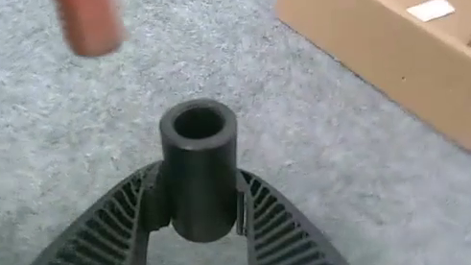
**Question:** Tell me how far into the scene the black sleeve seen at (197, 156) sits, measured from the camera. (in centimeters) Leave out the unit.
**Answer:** 10.9

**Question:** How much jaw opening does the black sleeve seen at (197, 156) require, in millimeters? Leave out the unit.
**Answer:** 19

